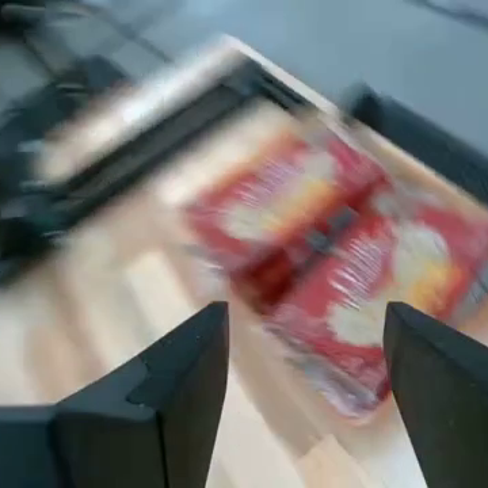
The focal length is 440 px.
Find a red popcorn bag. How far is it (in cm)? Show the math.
Position in the image: (263, 221)
Opposite edges: (218, 267), (346, 139)
Apparent size = sqrt((346 - 218)^2 + (267 - 139)^2) = 181 px
Physical size ≈ 17.1 cm
Depth = focal length * physical size / apparent size = 440 * 17.1 / 181 = 41.6 cm
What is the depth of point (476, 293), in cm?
32.2
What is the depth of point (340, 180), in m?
0.387
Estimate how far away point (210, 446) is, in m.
0.087
